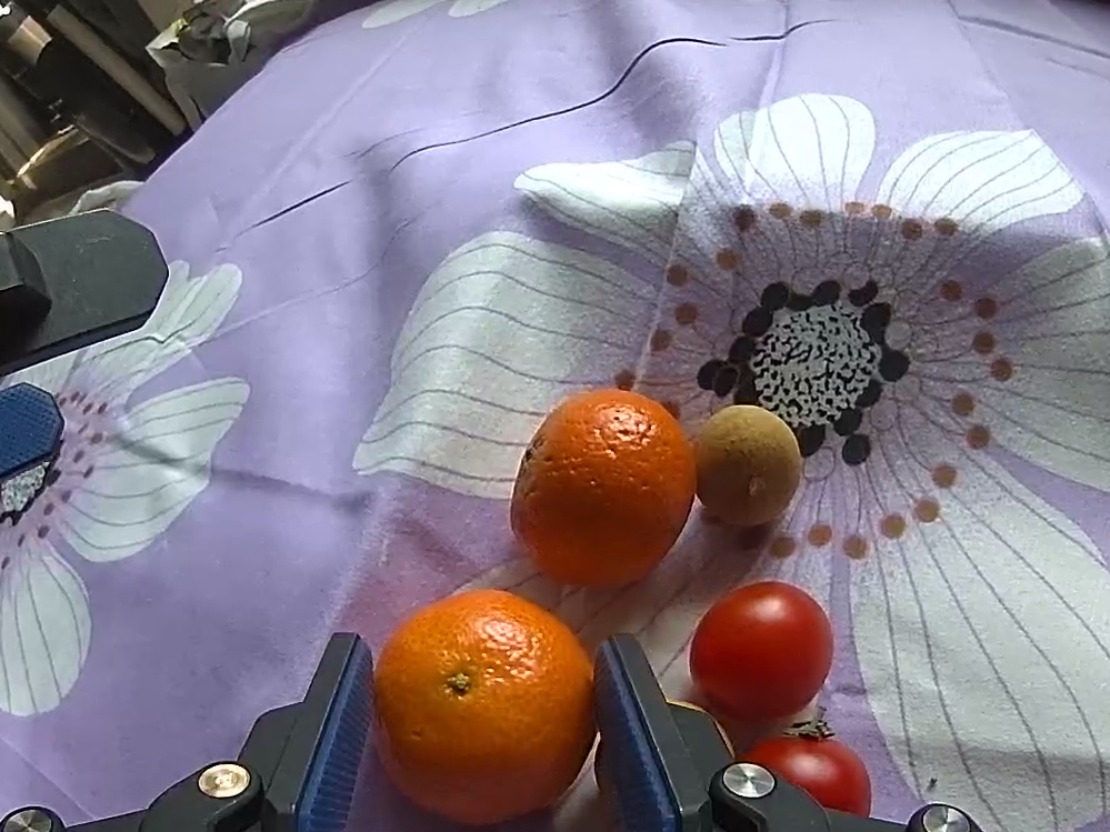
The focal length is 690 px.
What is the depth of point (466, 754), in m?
0.11
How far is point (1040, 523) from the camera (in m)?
0.12
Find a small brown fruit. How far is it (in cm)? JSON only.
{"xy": [749, 454], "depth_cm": 13.9}
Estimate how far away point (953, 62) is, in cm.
20.2
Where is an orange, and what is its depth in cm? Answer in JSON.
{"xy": [483, 680], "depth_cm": 11.5}
